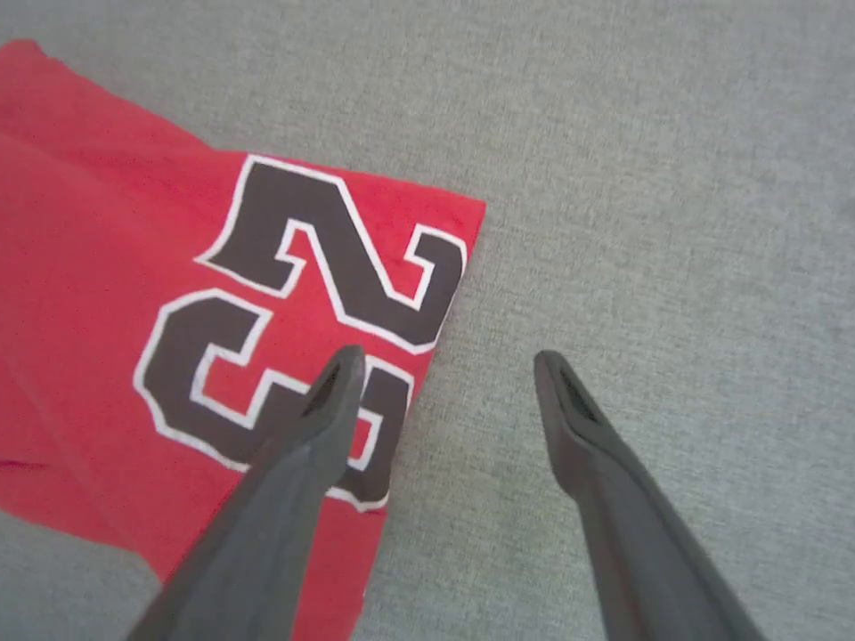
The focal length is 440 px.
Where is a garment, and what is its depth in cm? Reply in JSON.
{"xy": [38, 313], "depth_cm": 14.0}
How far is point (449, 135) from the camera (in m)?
0.164
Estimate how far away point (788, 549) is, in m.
0.135
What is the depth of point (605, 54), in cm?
16.8
